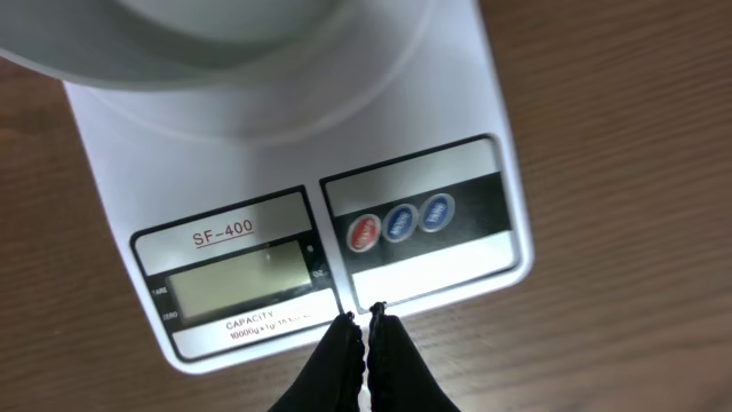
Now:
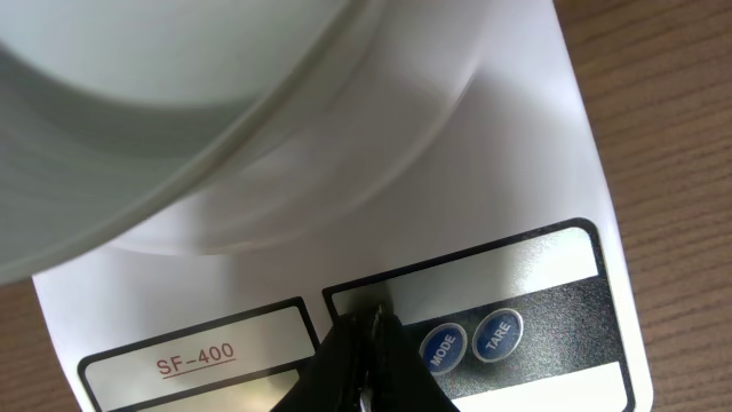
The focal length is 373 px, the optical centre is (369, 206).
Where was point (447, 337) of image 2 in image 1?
[404, 214]
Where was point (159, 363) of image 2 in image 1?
[195, 236]
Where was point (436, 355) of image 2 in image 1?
[395, 227]
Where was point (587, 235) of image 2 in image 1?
[492, 144]
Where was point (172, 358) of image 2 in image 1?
[205, 232]
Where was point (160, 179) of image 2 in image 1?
[214, 90]
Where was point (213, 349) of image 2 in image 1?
[236, 224]
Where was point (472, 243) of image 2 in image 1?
[420, 148]
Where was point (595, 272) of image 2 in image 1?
[497, 170]
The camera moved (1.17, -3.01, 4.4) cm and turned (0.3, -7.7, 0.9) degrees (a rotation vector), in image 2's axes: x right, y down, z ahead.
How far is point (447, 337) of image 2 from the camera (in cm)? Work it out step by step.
Match in image 1: (404, 214)
Lens distortion: small
Corrected for the turn = (404, 214) rotated by (-0.3, 7.7, -0.9) degrees = (456, 215)
Parallax in y = 215 - 337 = -122 px
Pixels from centre = 215 - 206 = 9 px
Depth = (focal length * move down - pixels from centre * move ahead) / parallax = (373 * (-3.01) - 9 * 4.4) / (-122) = (-1122.73 - 39.6) / (-122) = -1162.33 / (-122) = 9.5 cm
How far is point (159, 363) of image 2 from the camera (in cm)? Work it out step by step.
Match in image 1: (195, 236)
Lens distortion: small
Corrected for the turn = (195, 236) rotated by (-0.3, 7.7, -0.9) degrees = (253, 239)
Parallax in y = 239 - 363 = -124 px
Pixels from centre = 239 - 206 = 33 px
Depth = (focal length * move down - pixels from centre * move ahead) / parallax = (373 * (-3.01) - 33 * 4.4) / (-124) = (-1122.73 - 145.2) / (-124) = -1267.93 / (-124) = 10.2 cm
